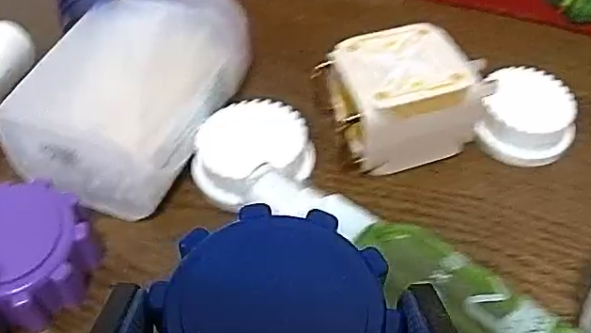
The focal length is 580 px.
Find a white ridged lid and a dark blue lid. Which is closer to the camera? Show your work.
White ridged lid: at (525, 128), depth ≈ 19.1 cm
Dark blue lid: at (274, 319), depth ≈ 11.0 cm
Comparison: 11.0 < 19.1
Answer: dark blue lid
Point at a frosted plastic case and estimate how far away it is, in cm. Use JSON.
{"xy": [107, 115], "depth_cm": 17.8}
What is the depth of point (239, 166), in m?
0.185
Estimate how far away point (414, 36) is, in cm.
20.1
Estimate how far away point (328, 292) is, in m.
0.114
